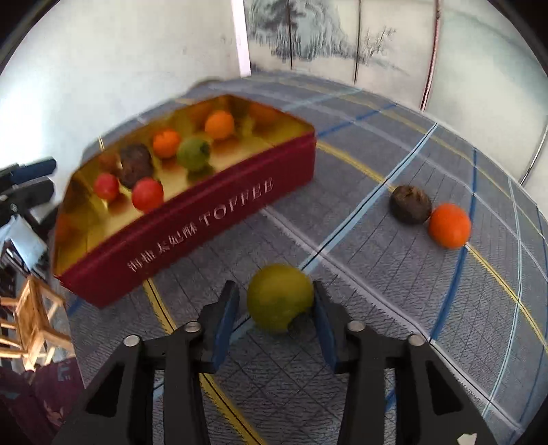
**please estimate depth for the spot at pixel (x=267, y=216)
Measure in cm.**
That's 16.5 centimeters.

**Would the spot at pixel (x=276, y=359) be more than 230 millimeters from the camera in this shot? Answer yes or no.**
No.

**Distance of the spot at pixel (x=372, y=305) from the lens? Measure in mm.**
Roughly 118 millimeters.

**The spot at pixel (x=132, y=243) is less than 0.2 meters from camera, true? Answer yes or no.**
Yes.

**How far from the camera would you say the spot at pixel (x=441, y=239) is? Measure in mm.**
That's 129 millimeters.

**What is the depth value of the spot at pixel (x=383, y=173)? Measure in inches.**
Close to 7.7 inches.

